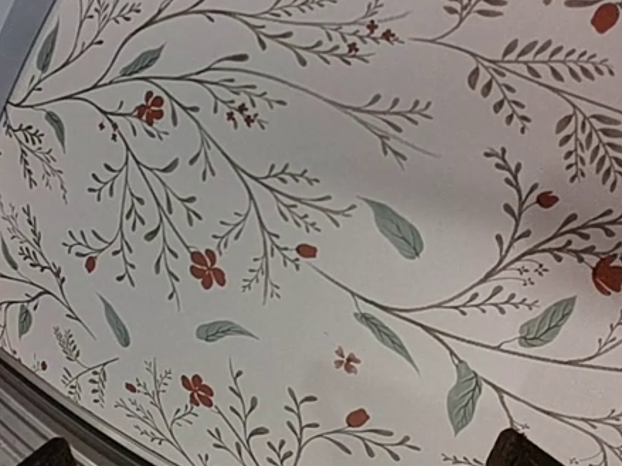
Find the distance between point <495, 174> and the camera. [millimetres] 145
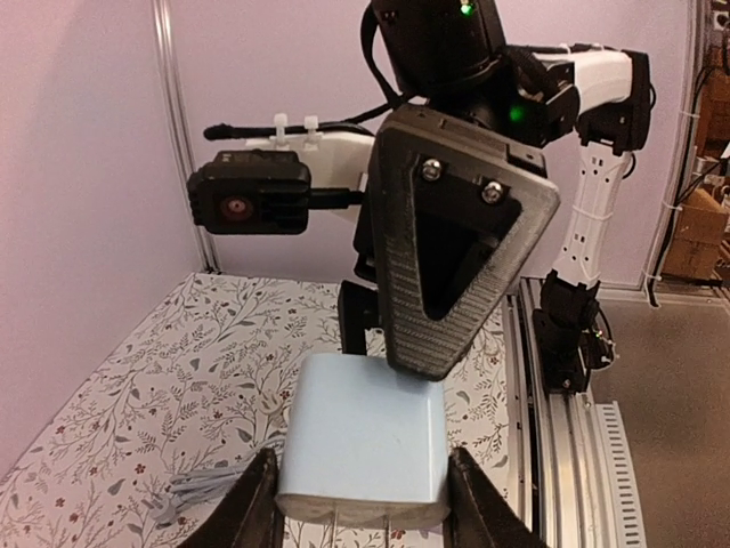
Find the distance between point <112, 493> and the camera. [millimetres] 386
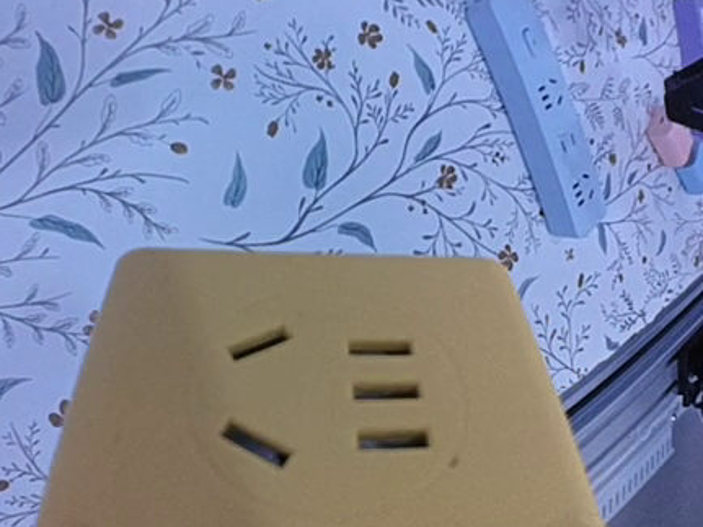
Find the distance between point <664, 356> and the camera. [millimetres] 494
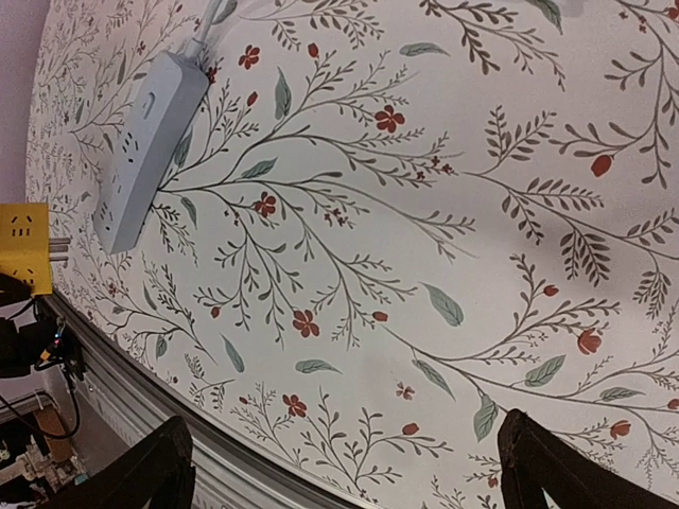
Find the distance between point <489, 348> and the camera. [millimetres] 161
